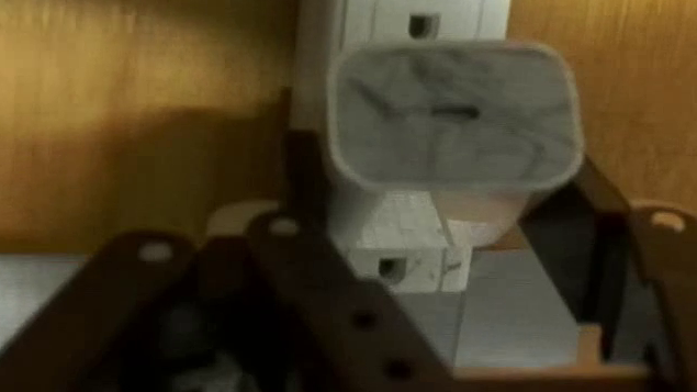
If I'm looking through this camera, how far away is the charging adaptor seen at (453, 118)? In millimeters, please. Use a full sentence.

The charging adaptor seen at (453, 118) sits 141 millimeters from the camera.

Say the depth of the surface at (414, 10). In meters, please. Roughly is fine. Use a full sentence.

The surface at (414, 10) has a depth from the camera of 0.18 meters.

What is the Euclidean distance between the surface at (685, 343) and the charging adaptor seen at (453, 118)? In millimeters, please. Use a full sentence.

The Euclidean distance from the surface at (685, 343) to the charging adaptor seen at (453, 118) measures 60 millimeters.

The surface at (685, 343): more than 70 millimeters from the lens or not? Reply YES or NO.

YES

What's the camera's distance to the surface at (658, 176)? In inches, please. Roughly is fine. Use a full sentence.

Looking through the camera, the surface at (658, 176) is about 10 inches away.

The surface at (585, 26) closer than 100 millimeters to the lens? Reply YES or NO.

NO

